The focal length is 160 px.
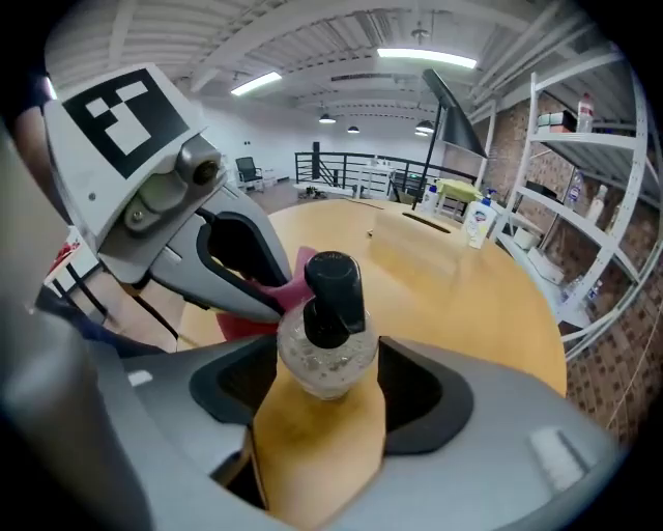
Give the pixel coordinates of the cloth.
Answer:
(298, 272)

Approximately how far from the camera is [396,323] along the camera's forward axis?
0.225m

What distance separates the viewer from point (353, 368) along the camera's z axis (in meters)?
0.075

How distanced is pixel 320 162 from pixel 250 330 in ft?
13.996

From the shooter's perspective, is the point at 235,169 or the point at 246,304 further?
the point at 235,169

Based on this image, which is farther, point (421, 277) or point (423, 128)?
point (423, 128)

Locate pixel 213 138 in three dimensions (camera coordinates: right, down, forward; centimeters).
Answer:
(-247.6, -260.4, 238.7)

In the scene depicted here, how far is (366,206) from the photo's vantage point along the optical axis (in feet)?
2.108

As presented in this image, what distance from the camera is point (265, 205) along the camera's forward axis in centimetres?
281.7

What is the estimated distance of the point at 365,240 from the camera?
0.425 metres

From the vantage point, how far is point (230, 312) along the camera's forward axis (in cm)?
9.0

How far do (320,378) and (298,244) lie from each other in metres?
0.355

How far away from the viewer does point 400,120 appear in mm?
3442

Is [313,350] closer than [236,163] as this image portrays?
Yes

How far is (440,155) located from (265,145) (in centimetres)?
499.9

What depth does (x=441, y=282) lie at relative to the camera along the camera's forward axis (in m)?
0.290

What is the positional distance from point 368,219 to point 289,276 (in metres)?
0.468

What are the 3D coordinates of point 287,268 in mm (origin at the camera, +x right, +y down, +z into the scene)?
(-36, 7, 133)
